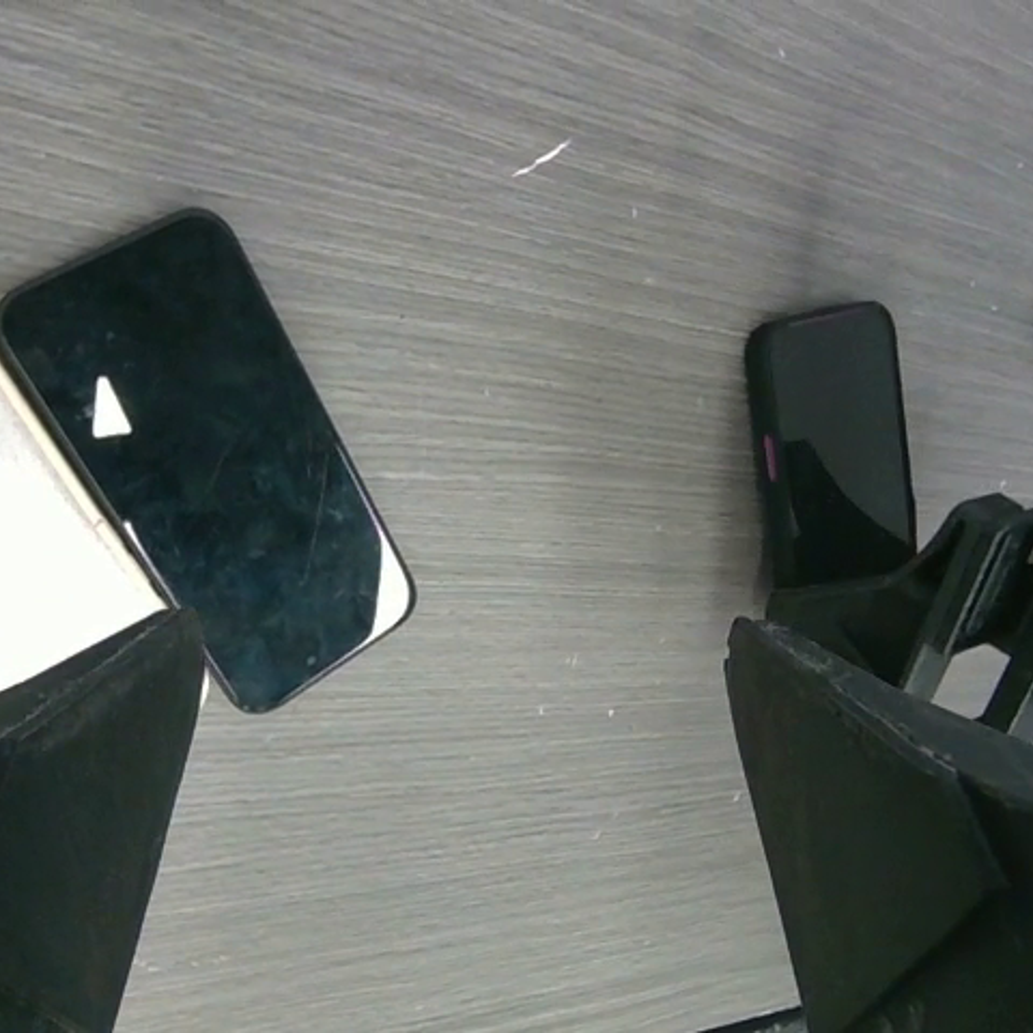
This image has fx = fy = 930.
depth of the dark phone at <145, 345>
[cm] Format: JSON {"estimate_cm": 26.3}
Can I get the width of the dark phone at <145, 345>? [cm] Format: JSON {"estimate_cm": 7.0}
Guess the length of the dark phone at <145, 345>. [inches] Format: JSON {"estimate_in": 5.7}
